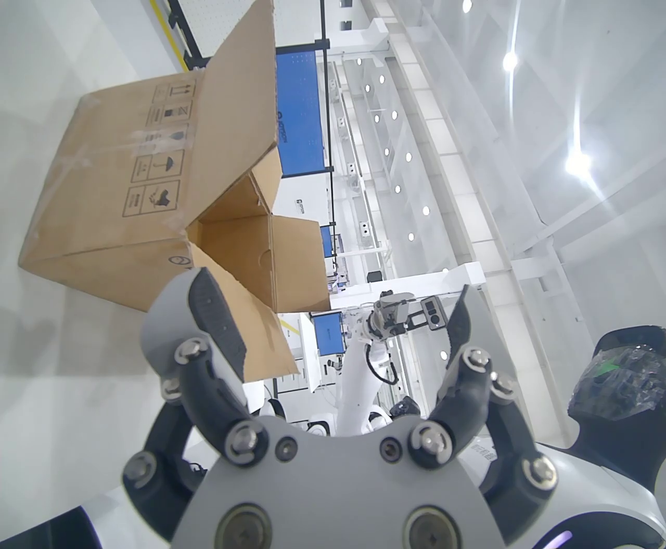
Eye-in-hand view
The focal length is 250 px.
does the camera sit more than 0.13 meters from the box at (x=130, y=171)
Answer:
yes
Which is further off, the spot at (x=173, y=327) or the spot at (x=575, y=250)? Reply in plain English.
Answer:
The spot at (x=575, y=250), by depth.
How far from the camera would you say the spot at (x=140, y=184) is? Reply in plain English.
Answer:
The camera is 0.22 meters from the spot at (x=140, y=184).
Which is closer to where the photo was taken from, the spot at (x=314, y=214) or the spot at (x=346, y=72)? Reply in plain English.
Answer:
Closer: the spot at (x=314, y=214)
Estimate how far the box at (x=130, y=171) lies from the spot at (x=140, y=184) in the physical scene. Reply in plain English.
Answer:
About 0.02 meters, straight-line.
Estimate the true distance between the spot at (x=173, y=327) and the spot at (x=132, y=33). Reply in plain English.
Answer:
~2.10 meters
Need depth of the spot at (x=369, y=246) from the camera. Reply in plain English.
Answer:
About 6.88 meters from the camera.
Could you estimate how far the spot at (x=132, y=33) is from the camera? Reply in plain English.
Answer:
It's about 1.23 meters away.
